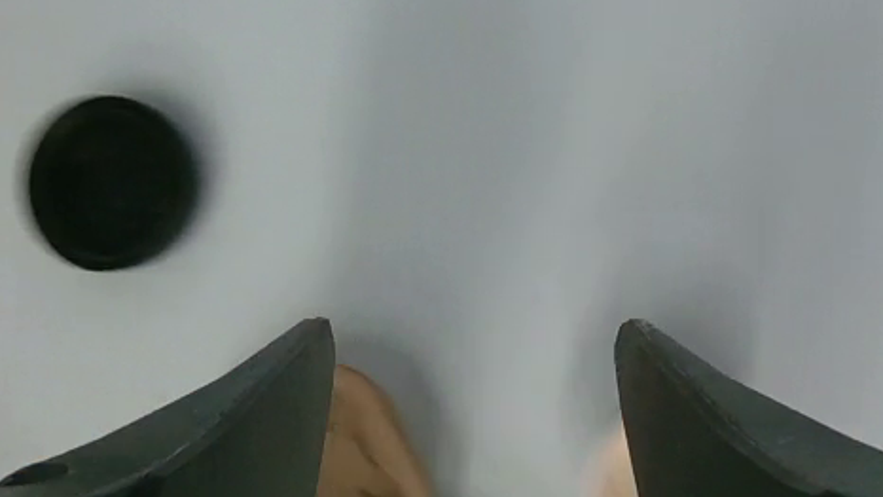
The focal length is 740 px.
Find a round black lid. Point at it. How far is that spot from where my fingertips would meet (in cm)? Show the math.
Where the fingertips would meet: pixel (472, 332), depth ≈ 14.9 cm
Round black lid: pixel (114, 177), depth ≈ 38.6 cm
Ahead = object depth − fingertip depth = 38.6 − 14.9 = 23.7 cm
Right of the fingertips ≈ -19.0 cm
Down from the fingertips ≈ -5.4 cm
Straight-line distance = √(ahead² + right² + down²) = √(23.7² + (-19.0)² + (-5.4)²) = 30.9 cm
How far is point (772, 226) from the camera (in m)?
0.366
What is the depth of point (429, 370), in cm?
38.1
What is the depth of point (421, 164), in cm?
38.5
